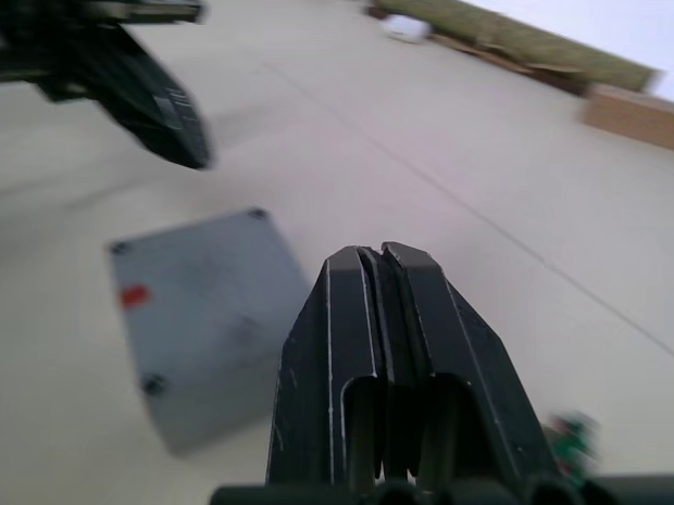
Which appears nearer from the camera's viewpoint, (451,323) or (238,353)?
(451,323)

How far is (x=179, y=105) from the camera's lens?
17.6cm

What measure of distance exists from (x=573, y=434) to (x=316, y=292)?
169 mm

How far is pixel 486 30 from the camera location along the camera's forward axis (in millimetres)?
548

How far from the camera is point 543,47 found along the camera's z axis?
1.707ft

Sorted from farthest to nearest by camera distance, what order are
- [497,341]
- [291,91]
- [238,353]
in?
[291,91] > [238,353] > [497,341]

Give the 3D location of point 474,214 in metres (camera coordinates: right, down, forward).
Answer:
(0.097, -0.027, 0.302)

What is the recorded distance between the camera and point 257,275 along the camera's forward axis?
0.168 metres

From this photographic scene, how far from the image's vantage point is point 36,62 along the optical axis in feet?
0.532

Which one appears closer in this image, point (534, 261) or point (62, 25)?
point (62, 25)

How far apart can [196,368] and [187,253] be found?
0.166 feet

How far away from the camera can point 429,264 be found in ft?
0.251

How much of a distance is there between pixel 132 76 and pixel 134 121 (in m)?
0.018

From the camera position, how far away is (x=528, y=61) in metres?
0.525

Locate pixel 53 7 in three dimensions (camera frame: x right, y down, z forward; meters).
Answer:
(-0.106, -0.092, 0.158)

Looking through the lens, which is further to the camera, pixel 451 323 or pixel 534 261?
pixel 534 261

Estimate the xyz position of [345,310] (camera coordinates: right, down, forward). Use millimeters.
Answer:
(1, 9, 68)

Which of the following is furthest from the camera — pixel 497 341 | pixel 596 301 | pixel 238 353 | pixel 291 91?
pixel 291 91

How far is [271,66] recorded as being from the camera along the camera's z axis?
1.409ft

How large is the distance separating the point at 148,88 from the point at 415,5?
0.535m

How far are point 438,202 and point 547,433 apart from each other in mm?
166

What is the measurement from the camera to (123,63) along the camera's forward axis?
174 mm

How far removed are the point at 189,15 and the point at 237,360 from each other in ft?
0.571
